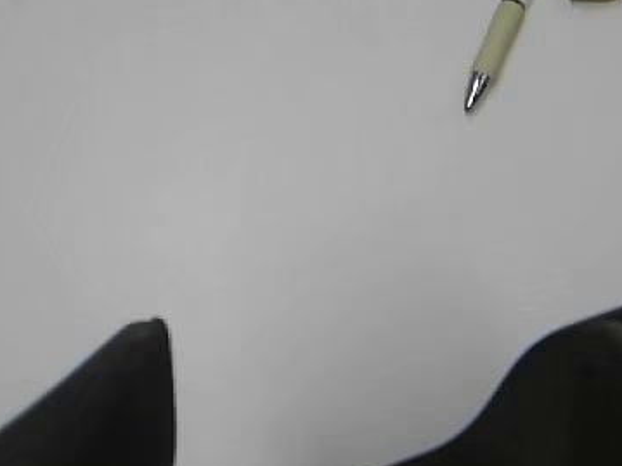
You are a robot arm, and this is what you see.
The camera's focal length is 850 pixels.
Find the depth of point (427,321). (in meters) 0.322 meters
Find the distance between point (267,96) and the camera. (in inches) 13.9 inches
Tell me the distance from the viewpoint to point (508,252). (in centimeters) 33.0 centimeters
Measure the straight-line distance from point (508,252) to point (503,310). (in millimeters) 23 millimeters
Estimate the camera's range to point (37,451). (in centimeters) 8.7 centimeters
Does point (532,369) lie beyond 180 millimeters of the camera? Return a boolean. true
